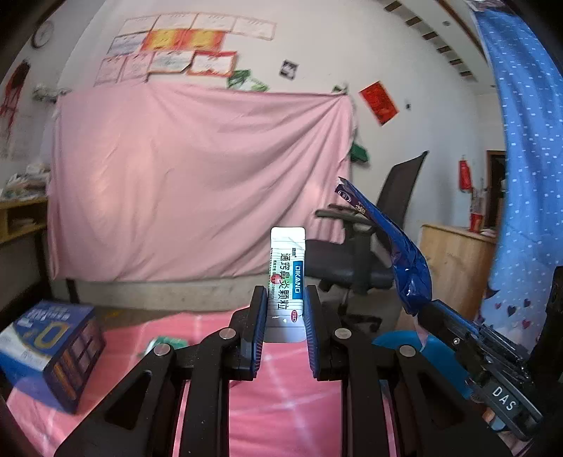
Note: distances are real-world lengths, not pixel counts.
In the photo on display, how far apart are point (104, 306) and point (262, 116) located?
1554mm

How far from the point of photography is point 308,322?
0.308 ft

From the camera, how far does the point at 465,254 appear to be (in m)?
0.55

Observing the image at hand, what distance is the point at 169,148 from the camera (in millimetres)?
961

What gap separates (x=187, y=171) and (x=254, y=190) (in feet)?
1.26

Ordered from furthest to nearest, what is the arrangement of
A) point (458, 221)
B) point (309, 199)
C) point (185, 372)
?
point (458, 221)
point (309, 199)
point (185, 372)

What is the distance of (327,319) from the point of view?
89 mm

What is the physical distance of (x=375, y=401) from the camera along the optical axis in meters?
0.04

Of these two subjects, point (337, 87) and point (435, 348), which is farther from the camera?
point (337, 87)

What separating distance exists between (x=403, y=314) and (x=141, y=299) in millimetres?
1427

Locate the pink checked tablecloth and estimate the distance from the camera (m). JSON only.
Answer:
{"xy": [281, 404], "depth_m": 0.205}

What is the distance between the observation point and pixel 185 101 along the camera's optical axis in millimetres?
928

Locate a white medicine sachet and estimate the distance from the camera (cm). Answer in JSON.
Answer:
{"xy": [286, 277], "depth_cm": 12.6}

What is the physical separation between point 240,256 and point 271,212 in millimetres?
302

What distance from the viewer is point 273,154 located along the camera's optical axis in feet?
3.79

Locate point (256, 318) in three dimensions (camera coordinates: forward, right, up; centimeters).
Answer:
(9.0, -1.1, -3.6)

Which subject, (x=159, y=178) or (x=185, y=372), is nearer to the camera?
(x=185, y=372)

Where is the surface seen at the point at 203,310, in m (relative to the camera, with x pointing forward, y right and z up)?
(1.244, -0.496, -0.464)

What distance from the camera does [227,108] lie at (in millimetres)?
1017
